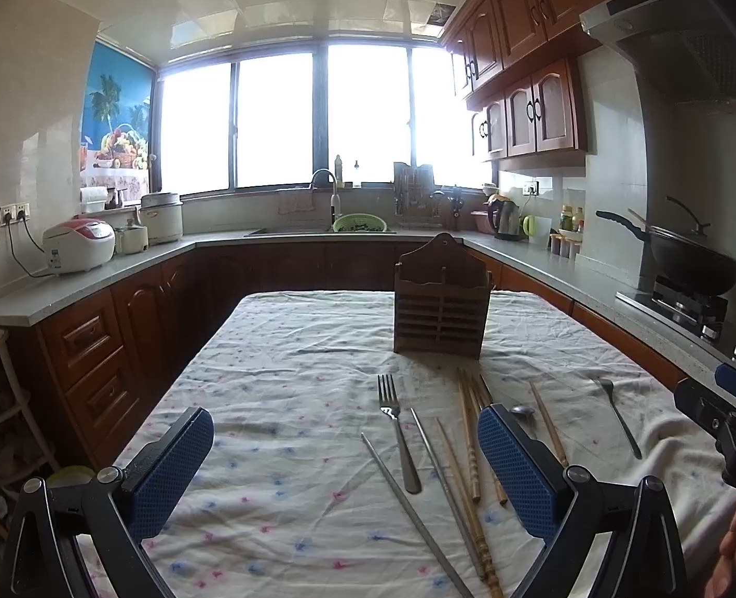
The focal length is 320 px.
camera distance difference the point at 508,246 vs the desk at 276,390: 1.04 metres.
